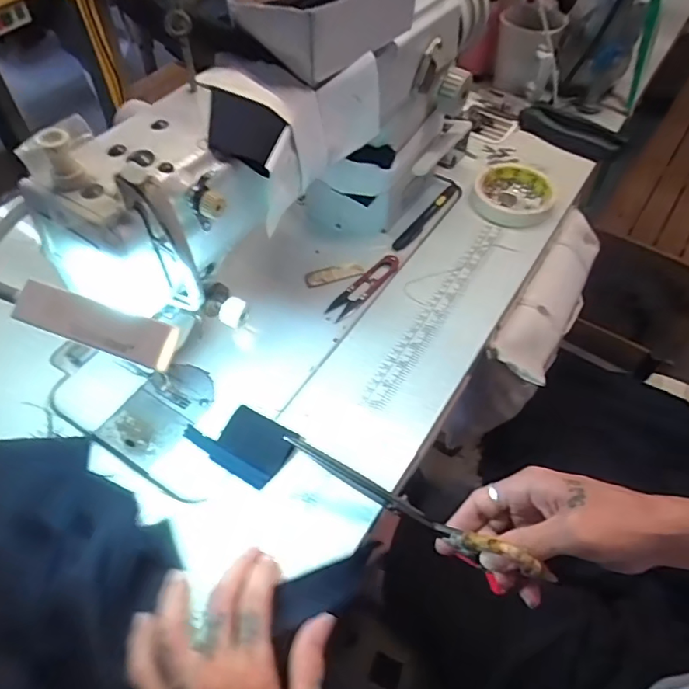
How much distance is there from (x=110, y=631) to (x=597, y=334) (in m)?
1.216

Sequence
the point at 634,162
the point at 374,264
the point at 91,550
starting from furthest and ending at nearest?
1. the point at 634,162
2. the point at 374,264
3. the point at 91,550

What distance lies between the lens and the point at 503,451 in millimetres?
713

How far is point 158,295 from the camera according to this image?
34.4cm

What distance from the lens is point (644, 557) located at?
1.191 feet

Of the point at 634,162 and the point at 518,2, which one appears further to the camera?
the point at 634,162

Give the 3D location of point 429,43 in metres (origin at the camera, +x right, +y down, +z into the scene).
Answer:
(0.075, -0.265, 0.483)

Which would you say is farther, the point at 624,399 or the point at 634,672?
the point at 624,399

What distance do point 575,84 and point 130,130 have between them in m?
0.670

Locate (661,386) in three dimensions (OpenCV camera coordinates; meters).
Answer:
(0.470, 0.062, 0.814)

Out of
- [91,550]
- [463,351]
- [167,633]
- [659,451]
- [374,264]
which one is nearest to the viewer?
[167,633]

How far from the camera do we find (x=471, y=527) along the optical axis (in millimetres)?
401

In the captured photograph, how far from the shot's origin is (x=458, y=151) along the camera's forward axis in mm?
690

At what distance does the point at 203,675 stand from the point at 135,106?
14.74 inches

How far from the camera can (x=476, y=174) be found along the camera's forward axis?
0.678 m

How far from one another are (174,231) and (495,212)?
0.435m

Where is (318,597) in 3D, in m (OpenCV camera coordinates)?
(-0.018, 0.173, 0.372)

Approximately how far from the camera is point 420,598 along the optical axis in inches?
23.10

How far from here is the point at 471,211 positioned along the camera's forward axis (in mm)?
630

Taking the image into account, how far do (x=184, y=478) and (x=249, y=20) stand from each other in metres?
0.334

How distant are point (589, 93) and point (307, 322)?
59.0cm

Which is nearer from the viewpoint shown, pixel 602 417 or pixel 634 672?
pixel 634 672

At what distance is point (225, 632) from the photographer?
12.88 inches
